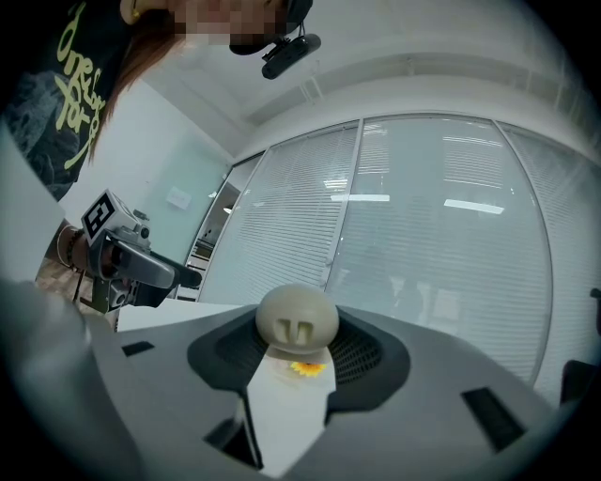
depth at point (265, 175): 1.294 m
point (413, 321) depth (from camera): 0.379 m
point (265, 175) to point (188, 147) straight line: 1.362 m
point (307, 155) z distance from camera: 1.096 m
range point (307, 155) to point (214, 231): 2.021 m
